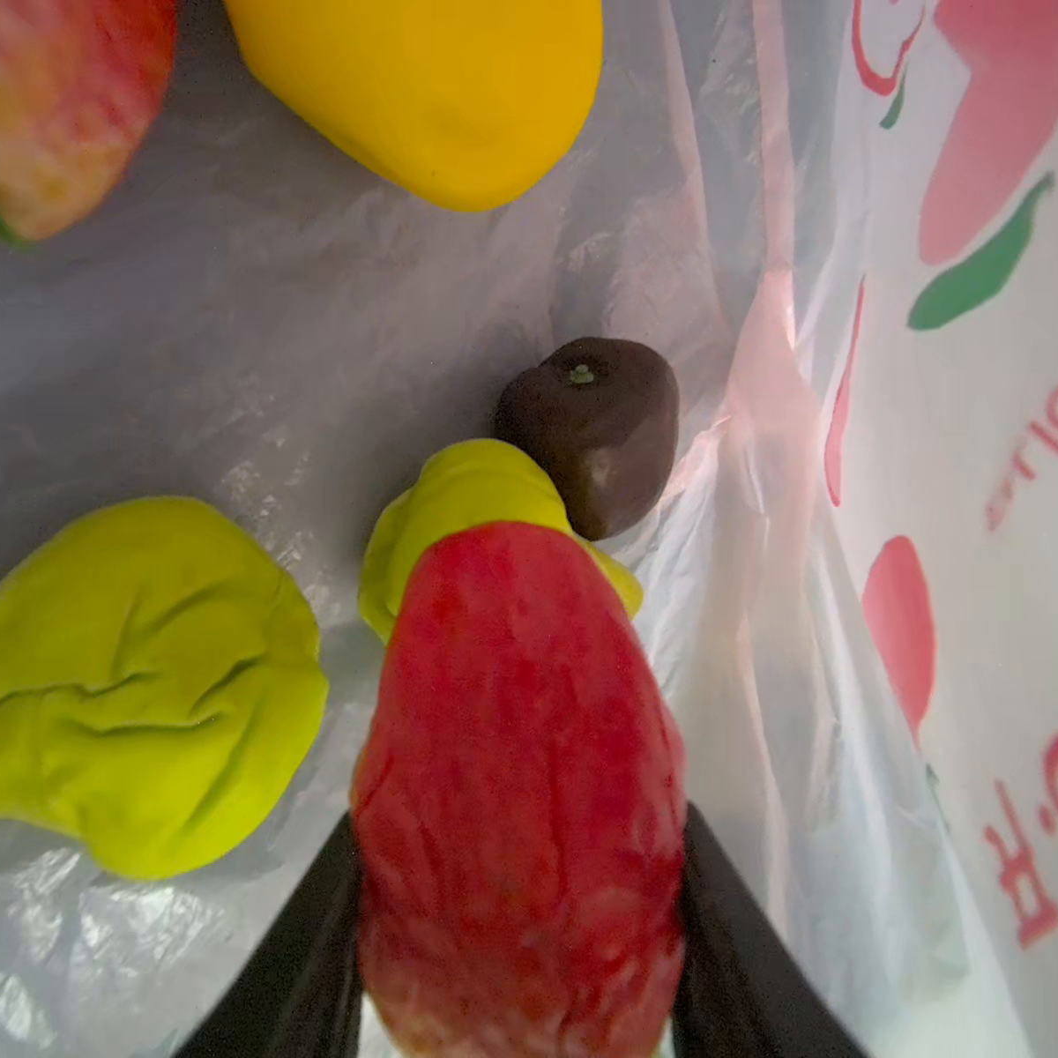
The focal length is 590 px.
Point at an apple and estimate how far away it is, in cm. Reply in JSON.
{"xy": [36, 110], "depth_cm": 7.7}
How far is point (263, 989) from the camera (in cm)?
6.2
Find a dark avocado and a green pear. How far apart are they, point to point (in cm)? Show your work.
Dark avocado: pixel (596, 431), depth ≈ 16.7 cm
Green pear: pixel (84, 678), depth ≈ 9.7 cm
Gap in the image plane ≈ 10.6 cm
Depth gap = 16.7 − 9.7 = 7.0 cm
Distance = √(gap in the image plane² + depth gap²) = √(10.6² + 7.0²) = 12.7 cm
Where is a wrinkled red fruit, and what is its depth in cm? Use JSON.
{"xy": [517, 713], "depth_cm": 7.7}
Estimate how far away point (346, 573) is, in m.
0.18
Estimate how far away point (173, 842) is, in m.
0.11
